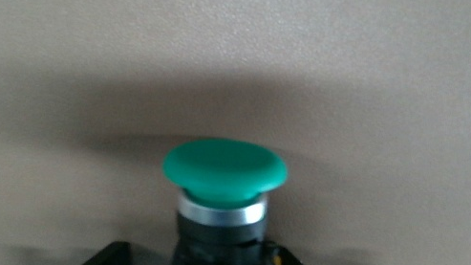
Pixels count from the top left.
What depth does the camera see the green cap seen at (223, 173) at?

Maybe 10.8 centimeters.

